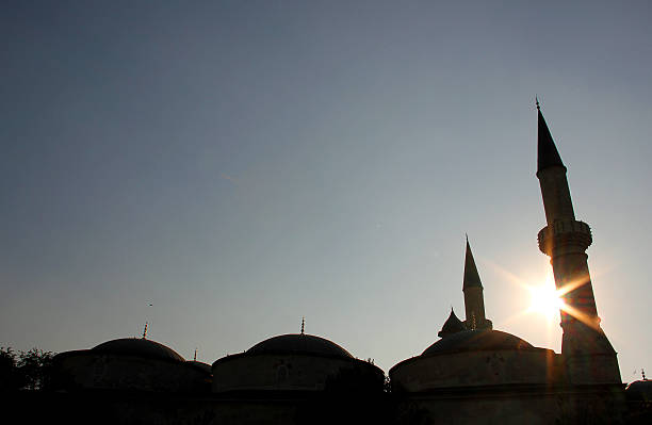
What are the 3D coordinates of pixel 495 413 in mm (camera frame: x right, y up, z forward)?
(4443, -5265, 13867)

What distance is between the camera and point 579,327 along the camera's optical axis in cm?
1600

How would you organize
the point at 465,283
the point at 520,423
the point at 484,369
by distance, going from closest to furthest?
1. the point at 520,423
2. the point at 484,369
3. the point at 465,283

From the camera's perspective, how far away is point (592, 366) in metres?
15.1

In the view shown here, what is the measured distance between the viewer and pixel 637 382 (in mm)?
28922

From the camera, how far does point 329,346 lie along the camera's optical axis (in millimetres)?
19359

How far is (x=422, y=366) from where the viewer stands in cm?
1742

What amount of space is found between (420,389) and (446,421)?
114 inches

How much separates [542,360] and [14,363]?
16.8 meters

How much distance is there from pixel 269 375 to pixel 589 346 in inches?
387

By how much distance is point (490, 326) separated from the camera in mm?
27094

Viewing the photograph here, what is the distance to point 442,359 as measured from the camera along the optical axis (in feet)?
55.6

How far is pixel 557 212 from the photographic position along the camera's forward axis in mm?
18266

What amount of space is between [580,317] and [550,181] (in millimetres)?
5056

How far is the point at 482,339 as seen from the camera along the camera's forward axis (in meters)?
17.2

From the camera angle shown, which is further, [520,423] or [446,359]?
[446,359]

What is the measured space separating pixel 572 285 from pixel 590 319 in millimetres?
1252

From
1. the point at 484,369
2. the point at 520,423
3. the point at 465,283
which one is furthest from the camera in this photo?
the point at 465,283

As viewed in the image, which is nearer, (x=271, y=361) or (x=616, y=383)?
(x=616, y=383)

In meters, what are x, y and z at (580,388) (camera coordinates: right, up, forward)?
(6.78, -4.69, 14.15)

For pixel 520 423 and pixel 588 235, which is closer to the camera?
pixel 520 423

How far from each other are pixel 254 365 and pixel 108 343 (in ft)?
20.2

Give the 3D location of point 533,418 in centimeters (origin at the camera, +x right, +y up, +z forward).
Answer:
(535, -531, 1370)
